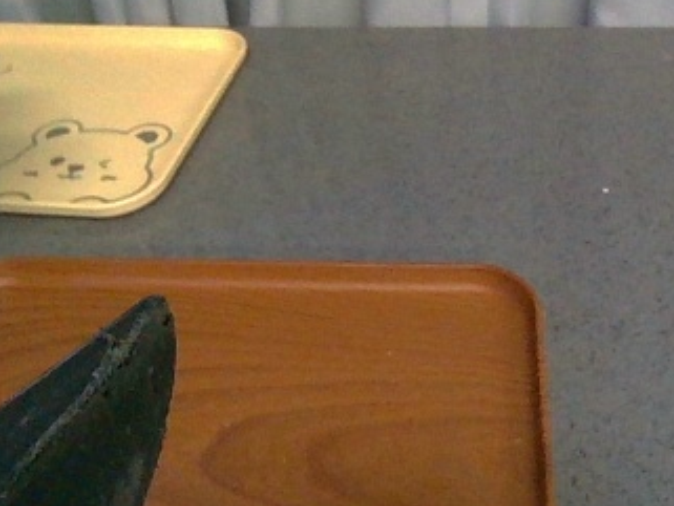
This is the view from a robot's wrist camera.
> What's the left-right and up-down distance between where the gripper is pointing and the wooden tray seen at (351, 477)? Answer in a sentence.
To aim the arm at the wooden tray seen at (351, 477), jog it 50 millimetres left and 226 millimetres down.
> The wooden tray seen at (351, 477) — how far ahead of the fingertips along the approach axis? Answer in a sentence.
Looking down the gripper's axis, the fingertips are behind the wooden tray seen at (351, 477) by 152 millimetres.
